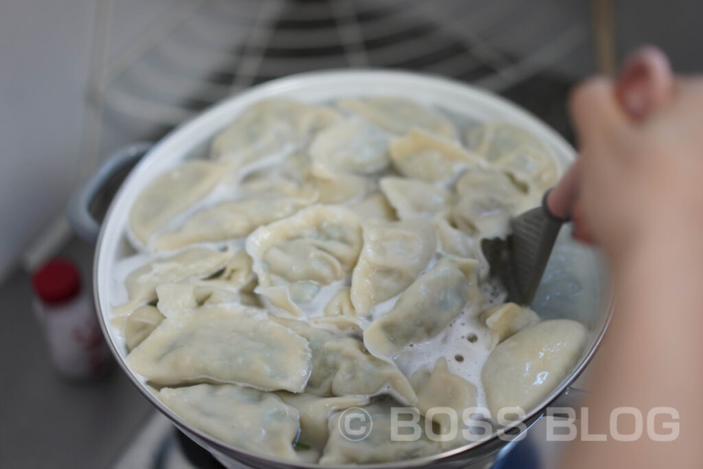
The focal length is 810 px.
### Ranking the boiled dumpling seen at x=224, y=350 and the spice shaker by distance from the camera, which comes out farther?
spice shaker

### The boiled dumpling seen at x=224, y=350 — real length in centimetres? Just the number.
8.3

